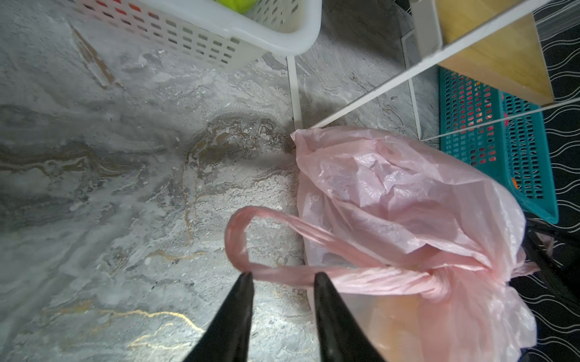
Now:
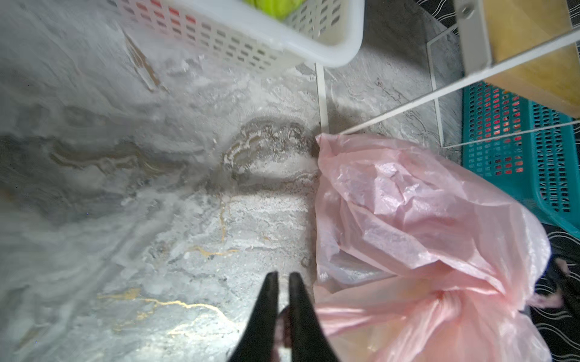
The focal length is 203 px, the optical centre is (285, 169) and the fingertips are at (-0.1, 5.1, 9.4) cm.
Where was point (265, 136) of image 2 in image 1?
[234, 133]
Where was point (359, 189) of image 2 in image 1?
[342, 184]
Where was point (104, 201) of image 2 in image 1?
[49, 207]
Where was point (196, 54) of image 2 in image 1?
[155, 48]
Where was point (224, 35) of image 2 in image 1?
[175, 25]
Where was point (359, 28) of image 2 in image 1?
[317, 15]
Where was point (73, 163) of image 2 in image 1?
[11, 166]
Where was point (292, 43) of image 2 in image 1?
[241, 29]
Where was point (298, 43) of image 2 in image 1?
[251, 31]
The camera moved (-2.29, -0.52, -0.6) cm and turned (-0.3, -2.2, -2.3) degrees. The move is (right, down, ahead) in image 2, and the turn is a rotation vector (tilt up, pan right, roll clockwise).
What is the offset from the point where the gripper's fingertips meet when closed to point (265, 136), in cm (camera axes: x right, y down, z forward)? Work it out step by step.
Same point in image 1: (234, 133)
Lens distortion: small
With the camera's turn undone = (234, 133) rotated by (0.3, 2.2, 2.3) degrees = (244, 130)
Shift in x = 244 − 265 = -21 px
Pixels from centre = 244 − 285 = -41 px
Depth = (focal length × move right − pixels from centre × move ahead) ÷ shift = (203 × (-2.29) − (-41) × (-0.6)) ÷ (-21) = (-464.87 − 24.6) ÷ (-21) = -489.47 ÷ (-21) = 23.3 cm
Right of the camera ≈ -2.2 cm
Down from the camera ≈ -3.5 cm
Offset = (right, down, depth) − fingertips = (-2.2, -3.5, 23.3) − (-0.1, 5.1, 9.4) = (-2.1, -8.6, 13.9) cm
If I closed now, would that point be between the fingertips? no
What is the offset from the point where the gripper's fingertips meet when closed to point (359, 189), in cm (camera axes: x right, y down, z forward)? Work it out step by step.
Same point in image 1: (342, 184)
Lens distortion: small
With the camera's turn undone = (342, 184) rotated by (0.3, 2.2, 2.3) degrees = (350, 186)
Shift in x = 350 − 359 = -9 px, too small to triangulate
Depth by eye ≈ 19.2 cm
Right of the camera = (x − centre x) × depth ÷ focal length = (359 − 285) × 19.2 ÷ 203 = 7.0 cm
Down from the camera = (y − centre y) × depth ÷ focal length = (189 − 169) × 19.2 ÷ 203 = 1.9 cm
Offset = (right, down, depth) − fingertips = (7.0, 1.9, 19.2) − (-0.1, 5.1, 9.4) = (7.1, -3.2, 9.8) cm
If I closed now, would that point be between the fingertips? no
